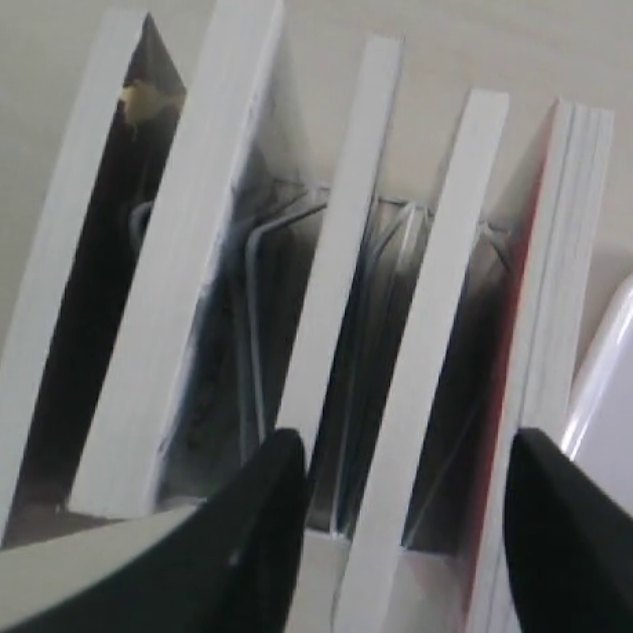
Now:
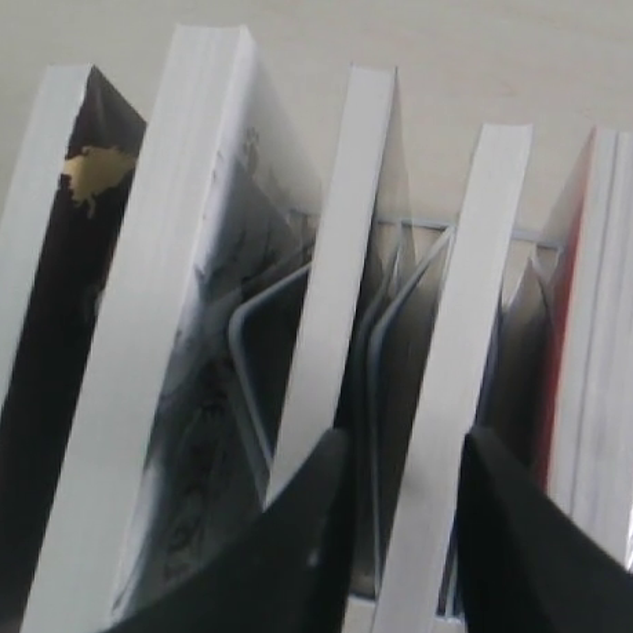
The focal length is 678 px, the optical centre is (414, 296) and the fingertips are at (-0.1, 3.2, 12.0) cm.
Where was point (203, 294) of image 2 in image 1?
[233, 211]
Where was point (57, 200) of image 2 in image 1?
[114, 121]
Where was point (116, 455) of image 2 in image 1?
[156, 351]
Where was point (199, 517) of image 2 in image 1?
[211, 404]
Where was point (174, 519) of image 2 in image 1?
[197, 396]
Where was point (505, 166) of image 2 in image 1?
[486, 125]
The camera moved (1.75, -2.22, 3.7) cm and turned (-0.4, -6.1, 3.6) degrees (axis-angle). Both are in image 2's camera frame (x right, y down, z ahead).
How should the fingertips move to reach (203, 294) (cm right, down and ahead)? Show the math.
Same point in image 1: (233, 211)
Lens distortion: small
With the camera's turn undone = (233, 211) rotated by (0.4, 6.1, -3.6) degrees = (303, 217)
Disparity in x = 303 - 203 = 100 px
Pixels from centre = 303 - 414 = -111 px
Depth = (focal length × move right - pixels from centre × move ahead) / disparity = (678 × 1.75 - (-111) × 3.7) / 100 = (1186.5 - (-410.7)) / 100 = 1597.2 / 100 = 16.0 cm
Right of the camera = (x - centre x) × depth / focal length = (203 - 414) × 16.0 / 678 = -5.0 cm
Down from the camera = (y - centre y) × depth / focal length = (294 - 296) × 16.0 / 678 = 0.0 cm
Offset = (right, down, depth) - fingertips = (-5.0, 0.0, 16.0) - (-0.1, 3.2, 12.0) = (-4.9, -3.2, 4.0) cm
Between the fingers? no
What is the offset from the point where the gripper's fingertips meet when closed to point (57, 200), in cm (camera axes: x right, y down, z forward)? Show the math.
Same point in image 1: (114, 121)
Lens distortion: small
With the camera's turn undone = (114, 121) rotated by (0.4, 6.1, -3.6) degrees = (186, 139)
Disparity in x = 186 - 57 = 129 px
Pixels from centre = 186 - 414 = -228 px
Depth = (focal length × move right - pixels from centre × move ahead) / disparity = (678 × 1.75 - (-228) × 3.7) / 129 = (1186.5 - (-843.6)) / 129 = 2030.1 / 129 = 15.7 cm
Right of the camera = (x - centre x) × depth / focal length = (57 - 414) × 15.7 / 678 = -8.3 cm
Down from the camera = (y - centre y) × depth / focal length = (200 - 296) × 15.7 / 678 = -2.2 cm
Offset = (right, down, depth) - fingertips = (-8.3, -2.2, 15.7) - (-0.1, 3.2, 12.0) = (-8.2, -5.4, 3.7) cm
Between the fingers? no
